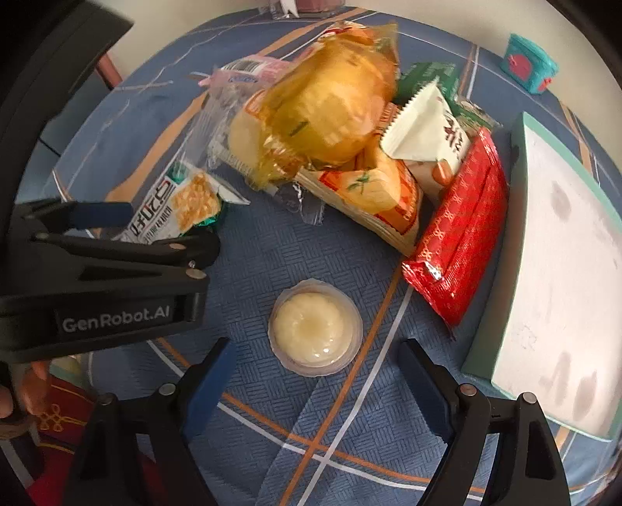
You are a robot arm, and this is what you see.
How far off is the surface at (370, 390) from whoever took this picture, in mm? Answer: about 106 mm
As seen in the photo, which lies farther from the camera: the surface at (309, 431) or the surface at (142, 180)? Answer: the surface at (142, 180)
camera to the surface at (278, 462) distance pls
Measure in mm. Answer: about 97 mm
Is the surface at (342, 387) less than 140 mm away from where the picture was taken? True or false? Answer: true
For the log: distance between the surface at (142, 180) and the surface at (309, 431), in mm? Answer: about 193 mm
